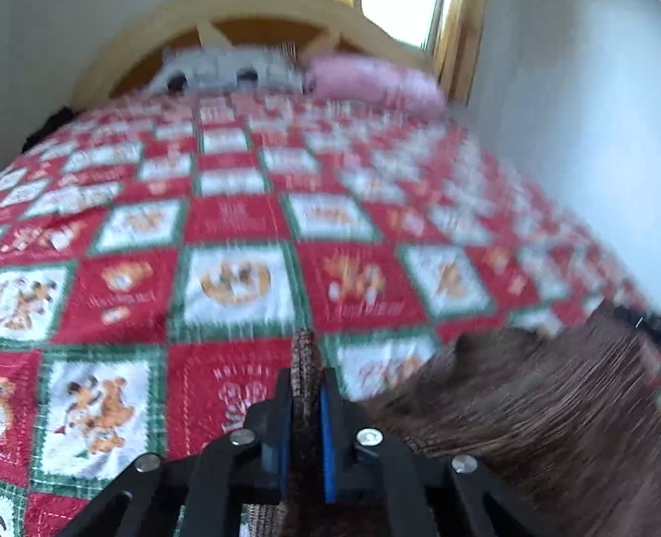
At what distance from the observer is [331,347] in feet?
0.62

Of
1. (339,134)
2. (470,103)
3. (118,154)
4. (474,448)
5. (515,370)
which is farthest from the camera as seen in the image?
(470,103)

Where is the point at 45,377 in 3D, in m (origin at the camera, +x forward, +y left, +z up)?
(0.122, 0.179, -0.064)

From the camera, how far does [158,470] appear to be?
0.176 feet

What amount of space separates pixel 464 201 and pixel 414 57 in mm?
1348

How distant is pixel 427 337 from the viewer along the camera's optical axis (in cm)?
21.5

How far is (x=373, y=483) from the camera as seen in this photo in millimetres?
60

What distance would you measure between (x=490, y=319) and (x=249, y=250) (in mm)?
216

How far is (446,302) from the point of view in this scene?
25.0cm

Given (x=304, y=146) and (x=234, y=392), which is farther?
(x=304, y=146)

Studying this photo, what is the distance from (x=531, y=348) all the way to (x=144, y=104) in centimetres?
107.5

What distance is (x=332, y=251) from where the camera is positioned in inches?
10.35

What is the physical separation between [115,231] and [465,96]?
74.54 inches

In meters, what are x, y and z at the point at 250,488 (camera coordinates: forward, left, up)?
(0.056, 0.018, -0.051)

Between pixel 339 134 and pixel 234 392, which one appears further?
pixel 339 134

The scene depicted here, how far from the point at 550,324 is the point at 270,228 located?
303mm

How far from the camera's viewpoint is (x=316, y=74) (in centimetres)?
105.1

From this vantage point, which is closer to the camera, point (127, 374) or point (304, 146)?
point (127, 374)

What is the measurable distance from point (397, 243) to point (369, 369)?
154 mm

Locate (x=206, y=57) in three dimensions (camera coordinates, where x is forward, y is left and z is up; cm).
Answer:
(92.6, 45.6, 84.1)

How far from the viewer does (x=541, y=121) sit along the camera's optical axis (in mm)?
1468

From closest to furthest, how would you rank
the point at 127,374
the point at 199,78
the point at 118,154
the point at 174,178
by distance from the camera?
1. the point at 127,374
2. the point at 174,178
3. the point at 118,154
4. the point at 199,78

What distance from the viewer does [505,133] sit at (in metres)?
1.79
